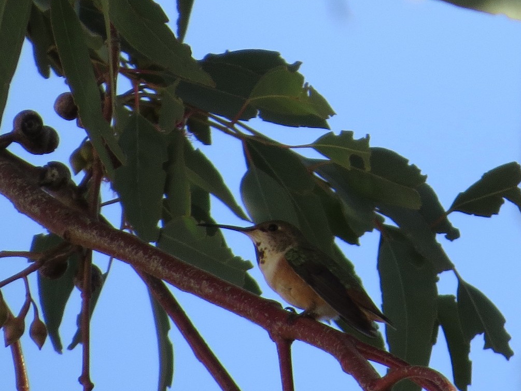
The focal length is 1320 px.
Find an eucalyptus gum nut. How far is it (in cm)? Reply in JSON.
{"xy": [41, 142], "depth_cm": 58.2}
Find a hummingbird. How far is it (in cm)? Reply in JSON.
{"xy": [310, 276], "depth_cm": 66.9}
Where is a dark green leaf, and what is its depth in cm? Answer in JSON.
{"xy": [408, 308], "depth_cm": 61.9}
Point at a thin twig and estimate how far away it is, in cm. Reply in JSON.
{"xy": [84, 383], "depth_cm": 50.6}
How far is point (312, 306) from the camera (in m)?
0.675
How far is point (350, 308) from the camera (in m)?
0.639
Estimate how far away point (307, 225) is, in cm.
63.9
